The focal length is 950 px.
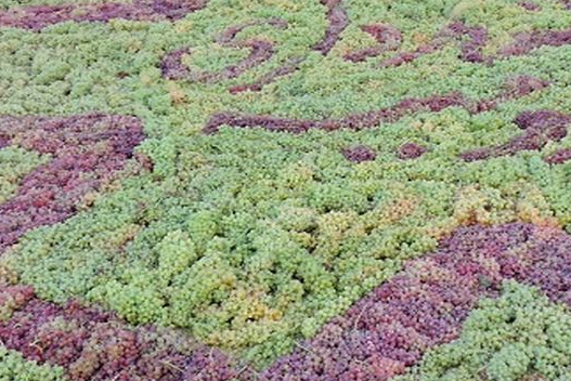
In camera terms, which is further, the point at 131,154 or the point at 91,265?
the point at 131,154

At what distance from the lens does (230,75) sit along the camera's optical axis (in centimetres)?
428

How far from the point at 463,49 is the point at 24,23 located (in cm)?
235

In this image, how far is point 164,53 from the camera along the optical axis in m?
4.57

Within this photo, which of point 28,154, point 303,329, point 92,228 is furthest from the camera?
point 28,154

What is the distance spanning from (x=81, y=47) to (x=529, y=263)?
9.14ft

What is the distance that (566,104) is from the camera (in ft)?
12.1

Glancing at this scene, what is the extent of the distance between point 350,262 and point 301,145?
83cm

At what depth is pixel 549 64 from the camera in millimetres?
4085

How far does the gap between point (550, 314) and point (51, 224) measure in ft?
5.23

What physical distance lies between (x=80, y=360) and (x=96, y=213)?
2.47ft

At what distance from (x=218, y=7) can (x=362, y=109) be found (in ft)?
5.57

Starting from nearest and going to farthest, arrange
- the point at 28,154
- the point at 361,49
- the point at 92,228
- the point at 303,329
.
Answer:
1. the point at 303,329
2. the point at 92,228
3. the point at 28,154
4. the point at 361,49

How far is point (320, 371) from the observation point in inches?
93.7

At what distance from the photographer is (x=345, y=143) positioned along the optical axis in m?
3.50

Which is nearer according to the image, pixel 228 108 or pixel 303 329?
pixel 303 329

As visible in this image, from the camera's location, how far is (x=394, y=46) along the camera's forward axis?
4466 millimetres

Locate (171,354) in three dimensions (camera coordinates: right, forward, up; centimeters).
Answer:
(-29, 249, -42)

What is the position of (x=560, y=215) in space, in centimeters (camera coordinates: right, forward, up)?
(86, 293, -8)

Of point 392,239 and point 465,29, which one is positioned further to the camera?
point 465,29

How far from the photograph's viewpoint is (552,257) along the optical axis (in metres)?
2.72

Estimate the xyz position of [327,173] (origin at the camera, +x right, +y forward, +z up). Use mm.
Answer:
(147, 3263, 59)

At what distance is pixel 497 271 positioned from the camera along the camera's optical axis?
8.79ft
